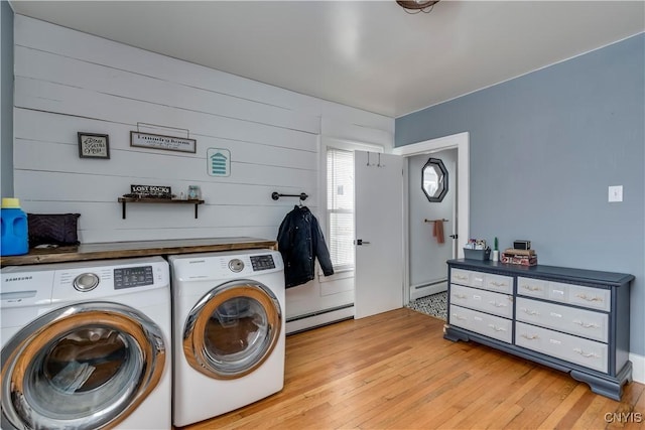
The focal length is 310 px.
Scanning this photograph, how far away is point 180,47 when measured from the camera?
2338 millimetres

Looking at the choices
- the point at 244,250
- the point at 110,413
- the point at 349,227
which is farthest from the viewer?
the point at 349,227

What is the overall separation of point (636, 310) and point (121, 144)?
3.93 metres

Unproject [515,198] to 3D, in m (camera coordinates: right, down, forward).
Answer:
(1.78, -0.15, 2.83)

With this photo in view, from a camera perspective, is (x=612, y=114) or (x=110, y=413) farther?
(x=612, y=114)

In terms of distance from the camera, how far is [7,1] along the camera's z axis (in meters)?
1.83

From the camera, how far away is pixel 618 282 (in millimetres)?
1982

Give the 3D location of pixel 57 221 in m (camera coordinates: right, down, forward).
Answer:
(-1.68, 0.04, 1.95)

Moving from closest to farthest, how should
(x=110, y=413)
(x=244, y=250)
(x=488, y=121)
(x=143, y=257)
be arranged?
1. (x=110, y=413)
2. (x=143, y=257)
3. (x=244, y=250)
4. (x=488, y=121)

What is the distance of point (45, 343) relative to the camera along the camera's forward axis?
1.36 m

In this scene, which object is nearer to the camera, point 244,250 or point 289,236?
point 244,250

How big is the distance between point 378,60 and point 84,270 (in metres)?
2.43

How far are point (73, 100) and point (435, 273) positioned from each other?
4450 millimetres

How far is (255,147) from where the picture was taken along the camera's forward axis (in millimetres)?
2902

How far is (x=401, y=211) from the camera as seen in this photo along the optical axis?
3.89 metres

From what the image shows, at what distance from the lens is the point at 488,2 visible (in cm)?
181

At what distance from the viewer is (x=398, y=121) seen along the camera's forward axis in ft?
13.0

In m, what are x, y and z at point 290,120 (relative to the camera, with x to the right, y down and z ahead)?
(-0.32, -0.96, 3.12)

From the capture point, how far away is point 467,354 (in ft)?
8.56

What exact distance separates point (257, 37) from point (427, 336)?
299 cm

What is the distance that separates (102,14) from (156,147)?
2.89 feet

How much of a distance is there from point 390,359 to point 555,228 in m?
1.76
